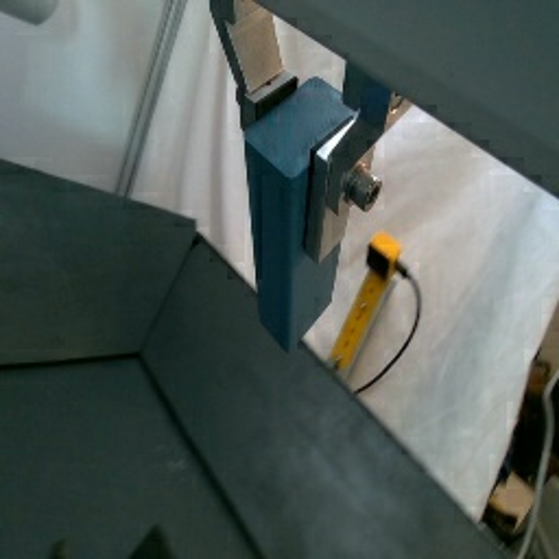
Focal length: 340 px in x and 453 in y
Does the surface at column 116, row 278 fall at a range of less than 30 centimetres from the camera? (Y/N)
N
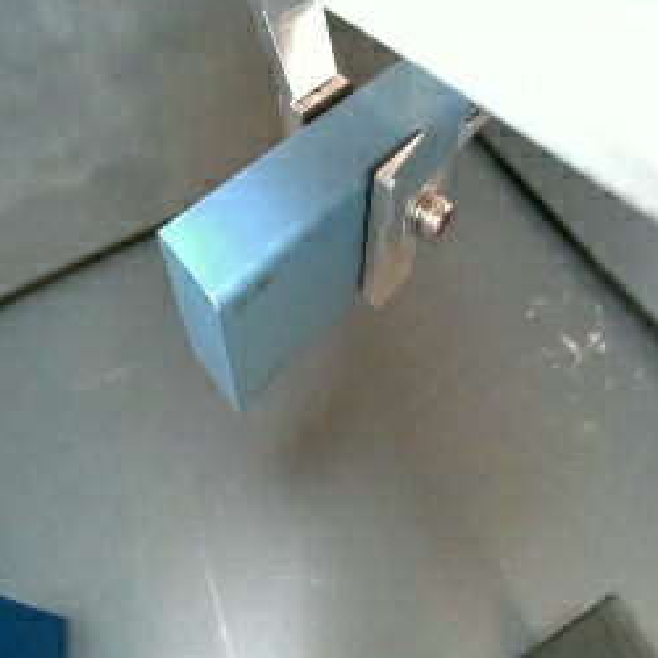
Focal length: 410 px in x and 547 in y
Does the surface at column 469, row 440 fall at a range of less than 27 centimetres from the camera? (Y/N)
Y
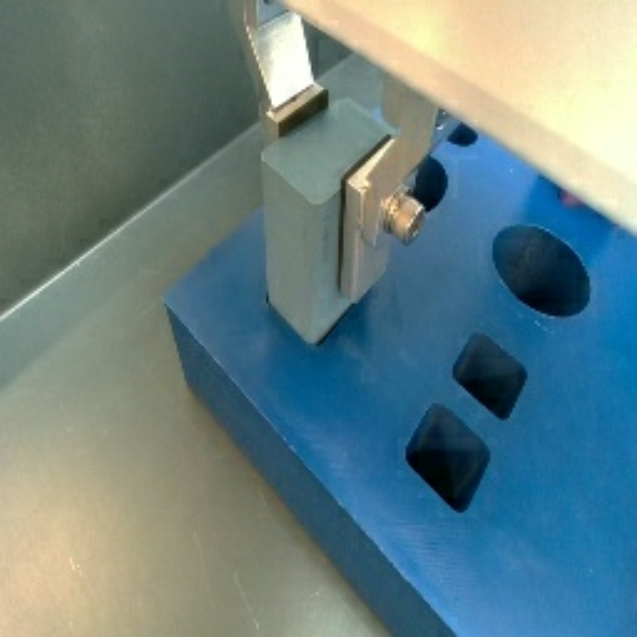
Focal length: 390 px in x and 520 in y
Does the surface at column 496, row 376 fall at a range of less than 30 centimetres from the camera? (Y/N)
Y
